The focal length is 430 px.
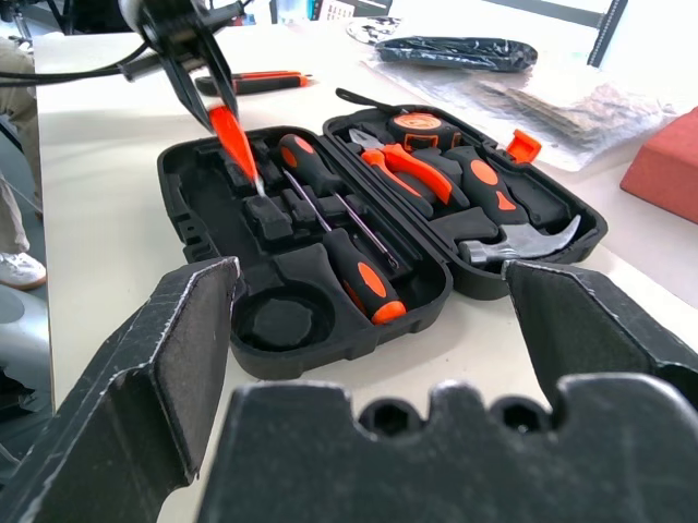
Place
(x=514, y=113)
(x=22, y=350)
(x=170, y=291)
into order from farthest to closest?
1. (x=514, y=113)
2. (x=22, y=350)
3. (x=170, y=291)

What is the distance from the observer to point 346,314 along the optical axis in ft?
0.784

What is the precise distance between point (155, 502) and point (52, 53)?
0.721 m

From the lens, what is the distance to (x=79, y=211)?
0.334 m

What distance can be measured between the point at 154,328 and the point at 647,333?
0.071 meters

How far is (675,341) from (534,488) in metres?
0.035

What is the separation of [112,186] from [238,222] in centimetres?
12.7

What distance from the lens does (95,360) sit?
0.197 feet

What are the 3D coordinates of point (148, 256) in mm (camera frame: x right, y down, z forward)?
(-137, -1, 301)

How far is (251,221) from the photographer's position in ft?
1.018

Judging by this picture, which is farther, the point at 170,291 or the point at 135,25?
the point at 135,25

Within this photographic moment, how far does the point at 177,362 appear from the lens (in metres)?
0.064

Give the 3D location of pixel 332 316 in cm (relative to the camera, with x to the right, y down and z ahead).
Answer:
(-0.8, 3.2, 24.2)

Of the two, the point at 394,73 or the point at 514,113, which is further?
the point at 394,73

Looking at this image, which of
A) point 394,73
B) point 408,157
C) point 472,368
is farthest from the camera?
point 394,73

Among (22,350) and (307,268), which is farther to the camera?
(22,350)

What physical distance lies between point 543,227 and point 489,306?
8.6 cm

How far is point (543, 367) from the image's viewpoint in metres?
0.085

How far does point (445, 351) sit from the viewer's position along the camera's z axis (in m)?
0.257

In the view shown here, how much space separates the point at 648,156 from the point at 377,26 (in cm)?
57.9

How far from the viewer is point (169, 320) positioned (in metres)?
0.065

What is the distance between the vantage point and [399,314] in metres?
0.245

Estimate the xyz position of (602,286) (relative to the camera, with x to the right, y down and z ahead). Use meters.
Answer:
(0.043, 0.005, 0.073)
